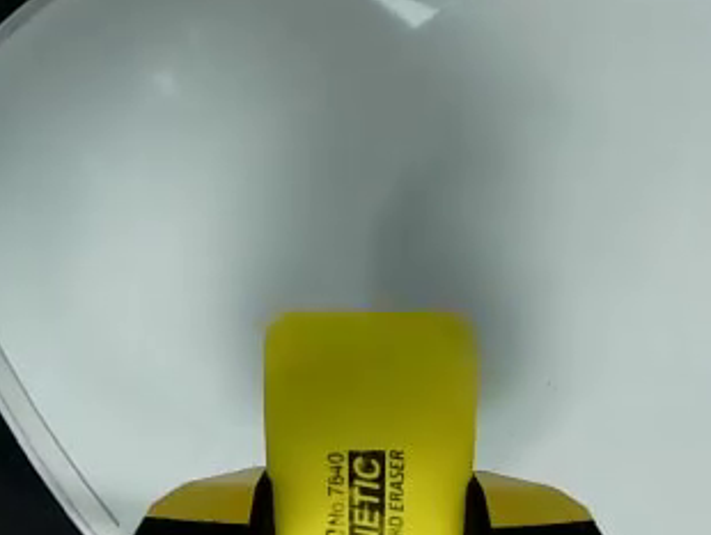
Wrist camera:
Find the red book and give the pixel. Not in the image
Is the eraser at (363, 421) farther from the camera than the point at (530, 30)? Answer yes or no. No
